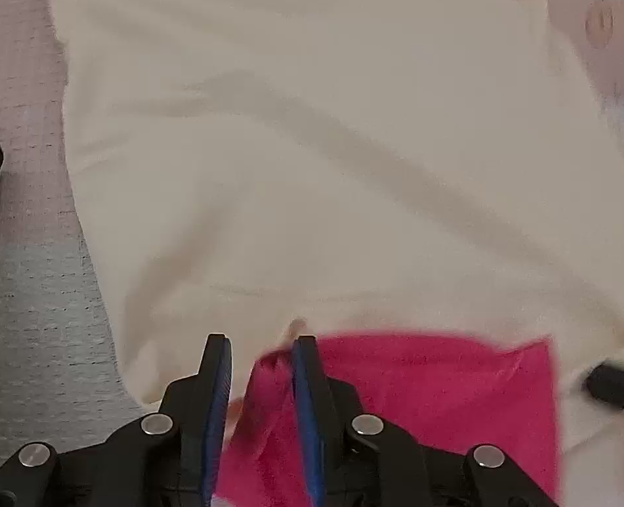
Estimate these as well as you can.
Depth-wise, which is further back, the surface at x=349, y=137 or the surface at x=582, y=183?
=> the surface at x=582, y=183
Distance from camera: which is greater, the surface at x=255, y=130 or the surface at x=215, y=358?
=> the surface at x=255, y=130
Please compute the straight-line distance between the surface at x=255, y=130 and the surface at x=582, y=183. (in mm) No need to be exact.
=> 290 millimeters
